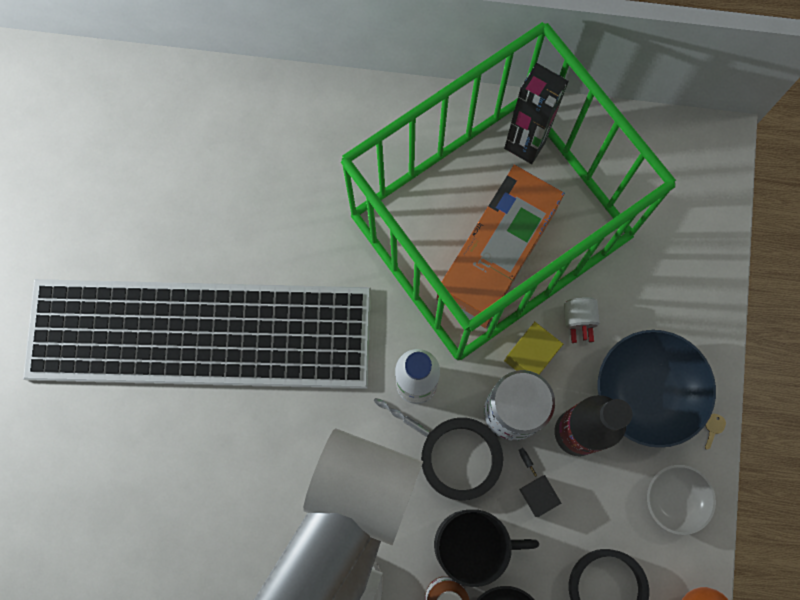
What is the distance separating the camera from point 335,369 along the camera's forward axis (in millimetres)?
1217

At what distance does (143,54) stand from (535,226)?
58.9 cm

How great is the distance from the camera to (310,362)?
4.000 feet

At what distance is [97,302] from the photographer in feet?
4.06

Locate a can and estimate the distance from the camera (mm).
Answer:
(519, 405), 1113 mm

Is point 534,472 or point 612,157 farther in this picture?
point 612,157

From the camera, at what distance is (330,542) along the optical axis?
0.79 meters

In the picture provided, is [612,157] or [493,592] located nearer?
[493,592]

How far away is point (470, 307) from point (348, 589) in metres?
0.38

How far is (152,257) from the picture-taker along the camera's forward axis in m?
1.27

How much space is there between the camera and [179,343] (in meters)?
1.23

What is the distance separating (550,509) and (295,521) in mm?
312

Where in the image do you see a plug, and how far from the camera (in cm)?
(581, 317), 120.7 cm

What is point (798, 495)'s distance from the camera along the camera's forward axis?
2060 millimetres

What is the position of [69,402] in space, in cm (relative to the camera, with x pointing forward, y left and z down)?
(122.7, 41.8, 13.0)

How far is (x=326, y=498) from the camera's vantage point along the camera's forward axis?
784 mm

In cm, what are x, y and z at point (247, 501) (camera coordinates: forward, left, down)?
(119.9, 18.9, 24.9)

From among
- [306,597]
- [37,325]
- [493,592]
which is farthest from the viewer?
[37,325]

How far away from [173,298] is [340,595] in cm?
45.7
